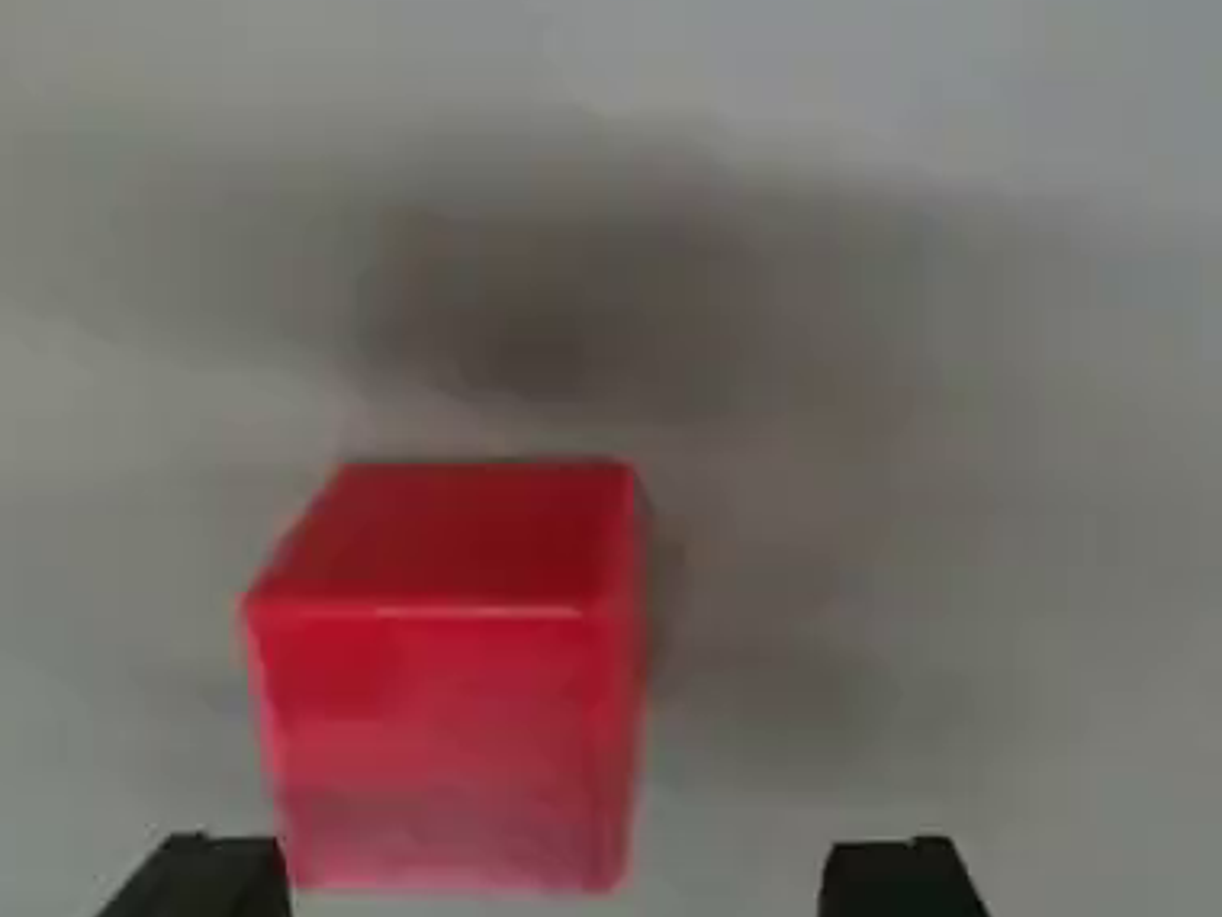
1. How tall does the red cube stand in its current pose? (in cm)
5.1 cm
